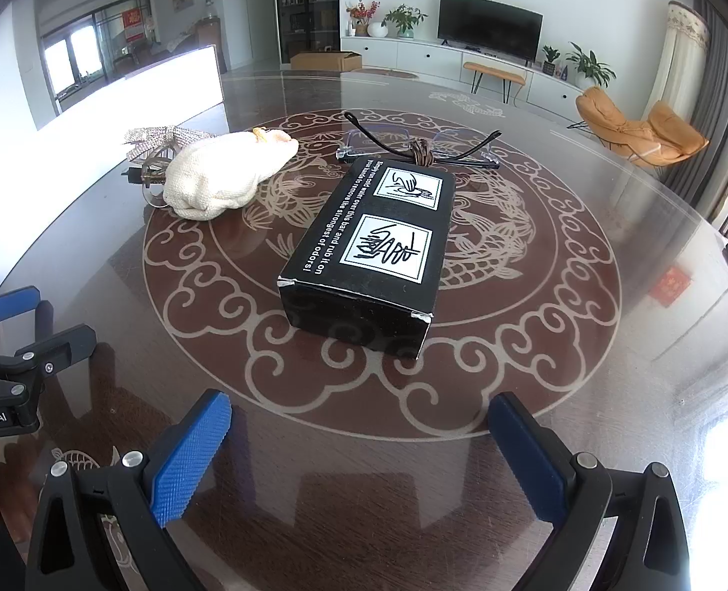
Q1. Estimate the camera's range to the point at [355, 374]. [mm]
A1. approximately 124 millimetres

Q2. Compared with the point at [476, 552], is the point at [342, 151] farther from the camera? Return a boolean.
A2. true

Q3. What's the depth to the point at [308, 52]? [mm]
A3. approximately 2352 millimetres

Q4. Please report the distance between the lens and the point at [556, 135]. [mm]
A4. approximately 329 millimetres

